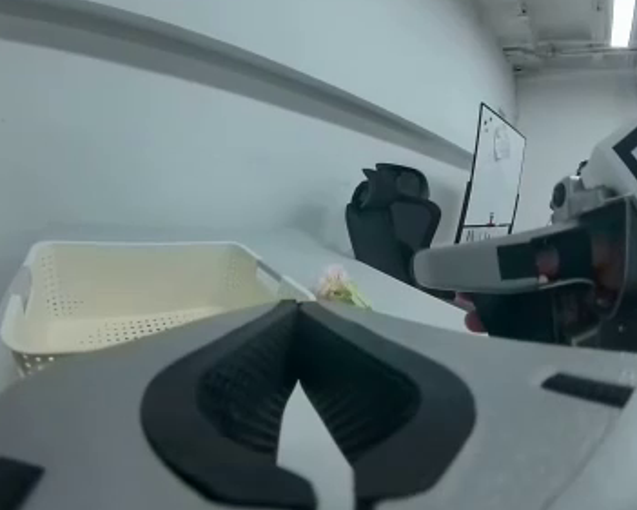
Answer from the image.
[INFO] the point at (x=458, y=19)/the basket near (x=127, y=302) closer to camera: The basket near (x=127, y=302)
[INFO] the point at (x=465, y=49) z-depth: 78.0 inches
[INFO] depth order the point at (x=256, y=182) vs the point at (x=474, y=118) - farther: The point at (x=474, y=118)
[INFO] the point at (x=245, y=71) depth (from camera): 38.8 inches
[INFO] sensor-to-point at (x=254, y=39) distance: 32.7 inches
